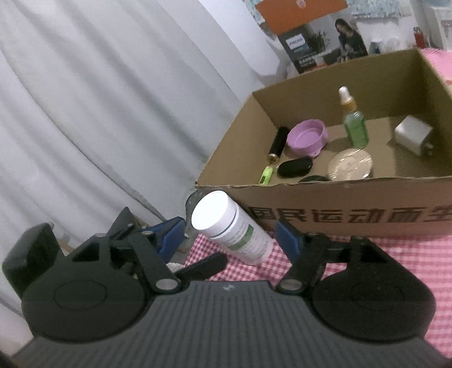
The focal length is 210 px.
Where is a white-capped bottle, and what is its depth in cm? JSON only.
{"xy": [234, 229], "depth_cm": 22.6}
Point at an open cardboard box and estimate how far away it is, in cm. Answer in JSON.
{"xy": [352, 198], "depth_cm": 15.5}
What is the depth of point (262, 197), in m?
0.216
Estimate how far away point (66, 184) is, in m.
0.839
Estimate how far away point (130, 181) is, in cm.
108.1
